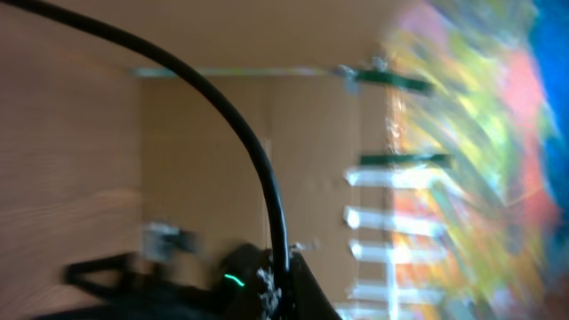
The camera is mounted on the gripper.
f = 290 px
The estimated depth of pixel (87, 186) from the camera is 0.733 meters.
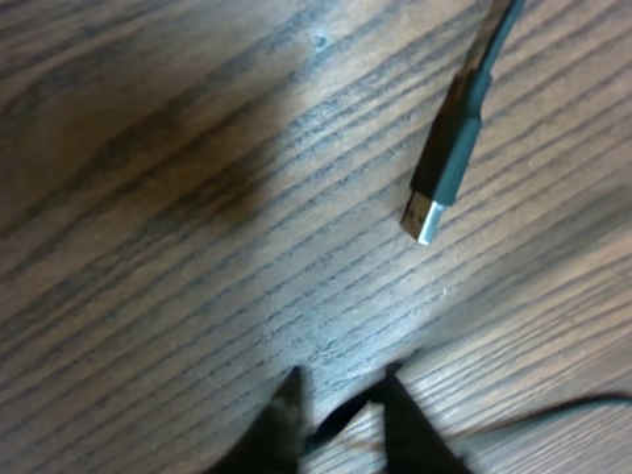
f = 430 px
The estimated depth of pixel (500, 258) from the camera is 0.145 meters.
